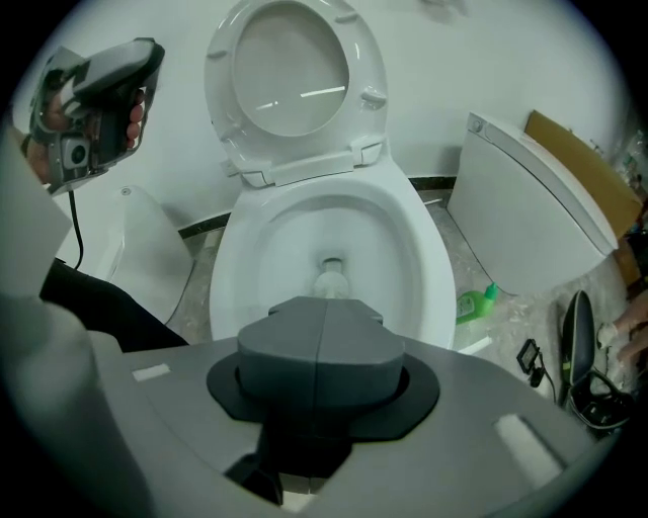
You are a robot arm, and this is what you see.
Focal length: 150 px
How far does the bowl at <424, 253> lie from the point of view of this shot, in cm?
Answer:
17.9 centimeters.
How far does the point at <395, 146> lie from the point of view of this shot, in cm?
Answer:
60.0 centimeters.
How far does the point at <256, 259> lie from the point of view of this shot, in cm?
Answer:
29.7 centimeters.
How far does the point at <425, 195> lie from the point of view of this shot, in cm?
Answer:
76.3 centimeters.
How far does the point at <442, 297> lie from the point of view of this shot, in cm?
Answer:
14.4 centimeters.
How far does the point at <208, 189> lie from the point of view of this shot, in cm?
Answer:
70.0 centimeters.
